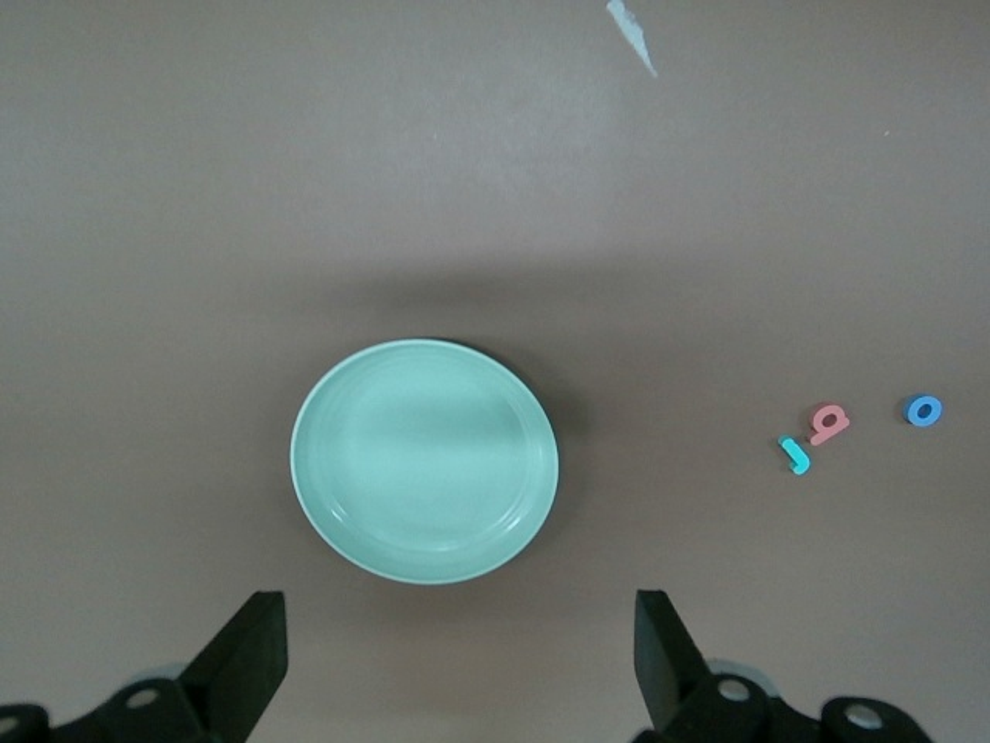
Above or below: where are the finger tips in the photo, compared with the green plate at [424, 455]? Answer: below
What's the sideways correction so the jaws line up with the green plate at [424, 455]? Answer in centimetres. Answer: left 4.8cm
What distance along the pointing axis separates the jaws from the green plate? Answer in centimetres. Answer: roughly 29.8cm
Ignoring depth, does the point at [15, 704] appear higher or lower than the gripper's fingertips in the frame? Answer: lower
